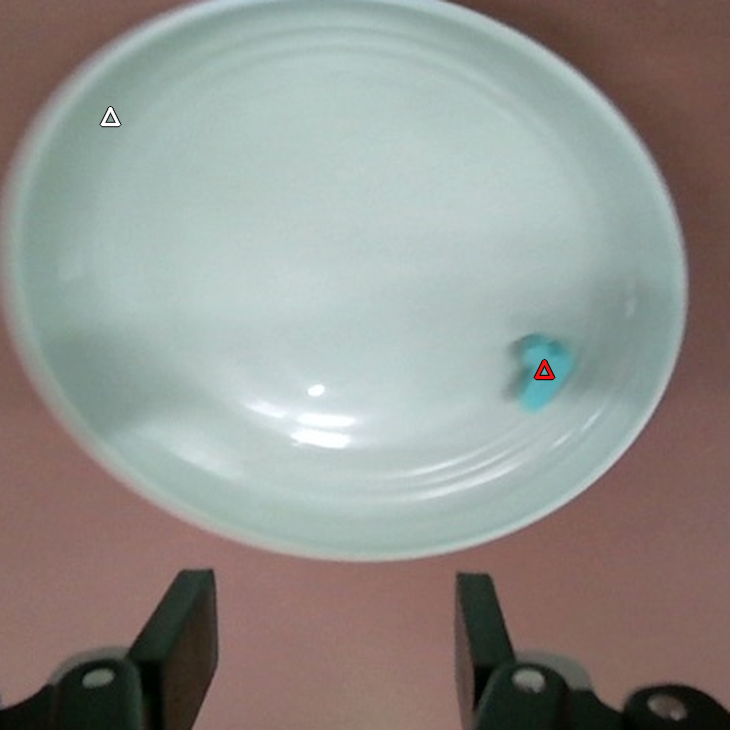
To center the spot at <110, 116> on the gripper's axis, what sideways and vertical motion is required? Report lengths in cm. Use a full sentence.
Aiming the tool tip at the spot at <110, 116> without moving forward requires 6.7 cm to the left and 11.5 cm up.

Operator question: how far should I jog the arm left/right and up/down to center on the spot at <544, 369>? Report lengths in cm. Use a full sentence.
The lateral and vertical move bringing the gripper in line with the spot at <544, 369> is 6.3 cm to the right and 3.8 cm up.

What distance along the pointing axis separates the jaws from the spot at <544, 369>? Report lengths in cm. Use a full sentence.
Ignoring sideways offset, the spot at <544, 369> is ahead of the fingertips along the gripper's pointing direction by 9.1 cm.

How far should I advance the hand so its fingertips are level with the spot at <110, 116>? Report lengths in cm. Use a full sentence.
Only counting the approach direction, the spot at <110, 116> is forward of the fingertip plane by 6.5 cm.

